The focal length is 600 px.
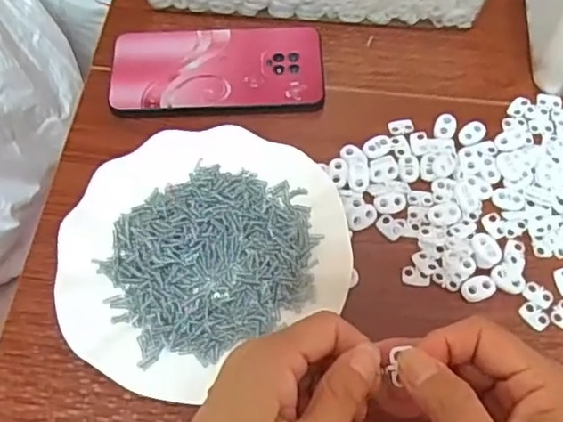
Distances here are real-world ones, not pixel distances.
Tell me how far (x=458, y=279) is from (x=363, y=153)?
0.112 m

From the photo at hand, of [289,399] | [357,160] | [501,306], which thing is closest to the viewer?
[289,399]

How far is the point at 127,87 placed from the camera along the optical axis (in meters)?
0.459

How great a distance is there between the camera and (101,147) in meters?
0.446

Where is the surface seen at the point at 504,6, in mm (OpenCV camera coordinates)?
(188, -172, 502)

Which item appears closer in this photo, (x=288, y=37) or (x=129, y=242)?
(x=129, y=242)

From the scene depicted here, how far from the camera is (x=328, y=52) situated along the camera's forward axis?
0.489 m

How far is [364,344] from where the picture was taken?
0.281 meters

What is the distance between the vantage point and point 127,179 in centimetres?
41.5

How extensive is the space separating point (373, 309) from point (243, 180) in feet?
0.409

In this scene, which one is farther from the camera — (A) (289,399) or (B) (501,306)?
(B) (501,306)

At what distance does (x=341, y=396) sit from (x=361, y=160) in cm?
21.0

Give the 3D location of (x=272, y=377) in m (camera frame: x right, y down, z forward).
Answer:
(-0.004, 0.072, 0.259)

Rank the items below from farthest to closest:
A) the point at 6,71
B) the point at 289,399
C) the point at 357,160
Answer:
the point at 6,71
the point at 357,160
the point at 289,399

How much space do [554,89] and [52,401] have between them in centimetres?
42.2

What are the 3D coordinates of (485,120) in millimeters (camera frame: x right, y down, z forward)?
(154, -68, 449)

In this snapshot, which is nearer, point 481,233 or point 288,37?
point 481,233

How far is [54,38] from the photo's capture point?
733 mm

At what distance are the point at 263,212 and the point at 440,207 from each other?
0.124 metres

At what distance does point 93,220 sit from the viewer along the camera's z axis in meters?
0.402

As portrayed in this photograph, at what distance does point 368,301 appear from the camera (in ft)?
1.284

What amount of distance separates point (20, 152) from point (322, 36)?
0.428 m

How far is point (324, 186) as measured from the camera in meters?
0.409
